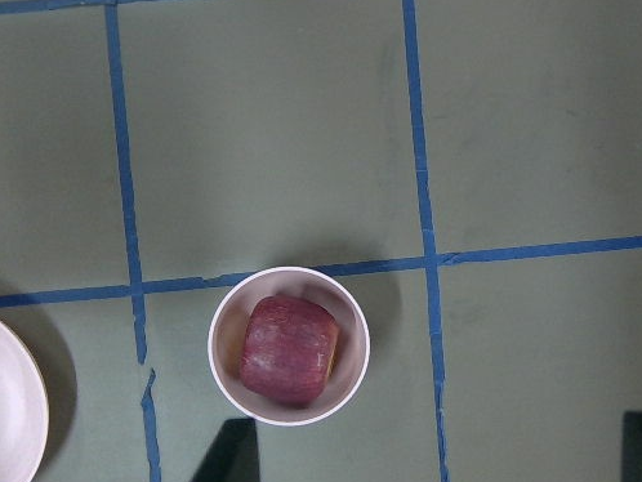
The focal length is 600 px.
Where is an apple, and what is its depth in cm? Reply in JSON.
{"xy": [290, 340], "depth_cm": 44.6}
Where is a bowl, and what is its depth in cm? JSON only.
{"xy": [302, 282], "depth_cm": 47.5}
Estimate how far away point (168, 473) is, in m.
0.501
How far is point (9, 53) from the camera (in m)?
0.491
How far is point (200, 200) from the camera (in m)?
0.499
